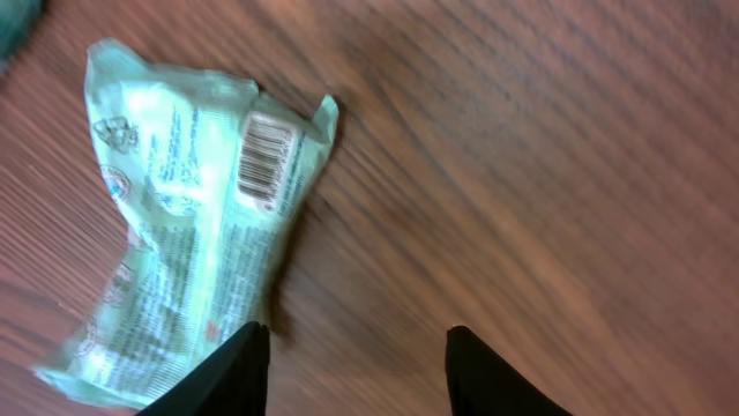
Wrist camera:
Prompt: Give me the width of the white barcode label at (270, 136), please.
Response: approx. 15 millimetres

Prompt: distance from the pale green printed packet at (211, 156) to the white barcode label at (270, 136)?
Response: approx. 19 millimetres

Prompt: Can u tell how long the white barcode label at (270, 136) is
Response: approx. 29 millimetres

